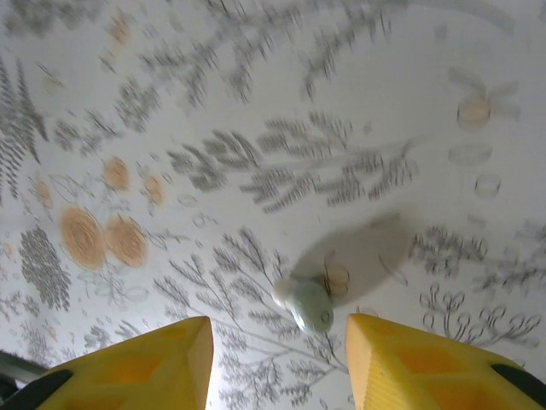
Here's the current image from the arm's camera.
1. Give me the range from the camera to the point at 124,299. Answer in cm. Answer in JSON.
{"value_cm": 20.0}
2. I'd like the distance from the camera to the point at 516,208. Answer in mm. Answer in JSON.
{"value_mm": 100}
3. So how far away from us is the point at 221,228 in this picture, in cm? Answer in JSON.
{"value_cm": 15.3}
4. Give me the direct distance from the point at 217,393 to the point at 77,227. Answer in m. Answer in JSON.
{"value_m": 0.130}
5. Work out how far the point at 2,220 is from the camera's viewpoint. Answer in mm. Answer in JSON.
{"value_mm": 246}
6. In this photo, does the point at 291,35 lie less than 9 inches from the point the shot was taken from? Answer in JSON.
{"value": true}
